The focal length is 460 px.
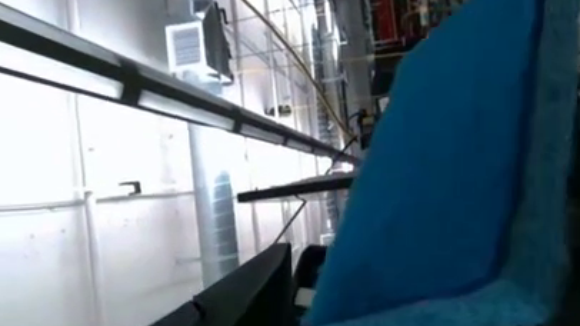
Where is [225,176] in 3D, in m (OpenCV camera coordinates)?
(-0.523, 0.116, 3.887)

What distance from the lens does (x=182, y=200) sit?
364.1cm

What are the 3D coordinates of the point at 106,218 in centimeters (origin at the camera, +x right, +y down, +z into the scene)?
(-111.3, 34.1, 294.3)

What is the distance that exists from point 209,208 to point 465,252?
145.41 inches

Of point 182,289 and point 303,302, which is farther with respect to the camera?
point 182,289

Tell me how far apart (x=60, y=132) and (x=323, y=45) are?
353.3cm

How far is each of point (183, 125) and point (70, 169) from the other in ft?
3.83

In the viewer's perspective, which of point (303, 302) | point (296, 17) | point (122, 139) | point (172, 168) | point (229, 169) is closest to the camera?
point (303, 302)

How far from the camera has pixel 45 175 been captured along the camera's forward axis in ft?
8.57

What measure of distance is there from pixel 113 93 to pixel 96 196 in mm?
952

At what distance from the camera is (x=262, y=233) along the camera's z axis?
435.8 cm

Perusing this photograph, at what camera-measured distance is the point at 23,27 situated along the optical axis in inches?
68.12

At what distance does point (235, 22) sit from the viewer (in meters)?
4.40

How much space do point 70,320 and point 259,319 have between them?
9.532 feet

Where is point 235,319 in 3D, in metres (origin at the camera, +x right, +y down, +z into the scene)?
(-0.008, 0.023, 0.069)

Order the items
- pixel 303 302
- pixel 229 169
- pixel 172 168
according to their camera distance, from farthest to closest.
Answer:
pixel 229 169 > pixel 172 168 > pixel 303 302

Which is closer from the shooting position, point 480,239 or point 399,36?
point 480,239

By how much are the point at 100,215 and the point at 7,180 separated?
1.931ft

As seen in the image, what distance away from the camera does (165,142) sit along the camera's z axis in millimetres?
3570

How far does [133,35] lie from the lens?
3417 mm

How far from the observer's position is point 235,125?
3355 millimetres

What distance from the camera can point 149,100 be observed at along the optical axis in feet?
7.77
